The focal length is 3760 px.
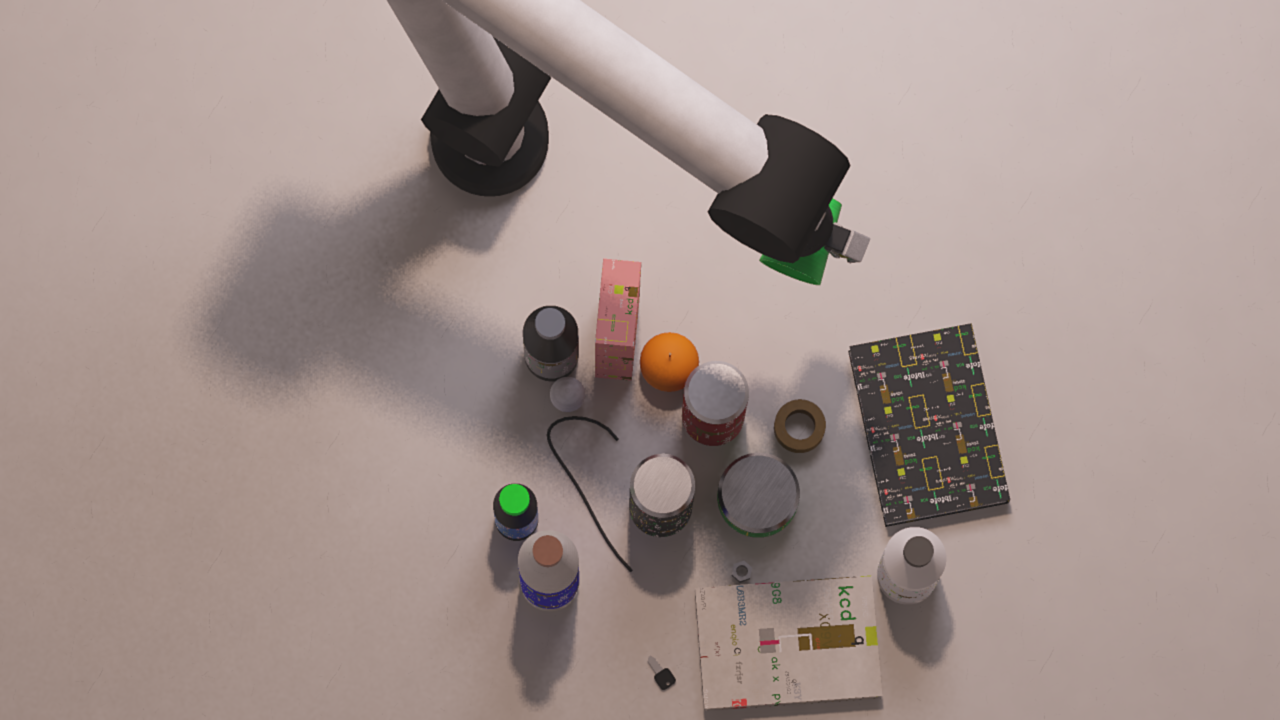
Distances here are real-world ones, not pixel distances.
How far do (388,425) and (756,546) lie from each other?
1.328 ft

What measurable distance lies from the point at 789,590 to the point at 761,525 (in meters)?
0.073

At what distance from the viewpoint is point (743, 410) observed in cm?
381.8

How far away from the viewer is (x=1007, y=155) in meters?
4.002

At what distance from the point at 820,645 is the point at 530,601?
0.991 ft

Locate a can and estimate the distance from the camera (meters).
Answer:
(758,495), 3.882 meters

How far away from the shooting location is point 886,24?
13.230 ft

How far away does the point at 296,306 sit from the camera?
395.7 centimetres

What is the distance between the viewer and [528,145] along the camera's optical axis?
12.999 ft

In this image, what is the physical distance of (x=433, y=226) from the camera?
397.8 cm

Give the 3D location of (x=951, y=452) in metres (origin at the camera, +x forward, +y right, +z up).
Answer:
(3.908, 0.324, -0.096)

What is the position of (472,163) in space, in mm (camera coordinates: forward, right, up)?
(3957, -176, 207)

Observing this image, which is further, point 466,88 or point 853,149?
point 853,149

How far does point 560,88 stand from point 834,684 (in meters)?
0.703

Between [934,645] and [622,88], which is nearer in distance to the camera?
[622,88]

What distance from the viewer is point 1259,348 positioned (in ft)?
12.989

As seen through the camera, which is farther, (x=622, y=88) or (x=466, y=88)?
(x=466, y=88)

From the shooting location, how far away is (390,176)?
3.989 metres
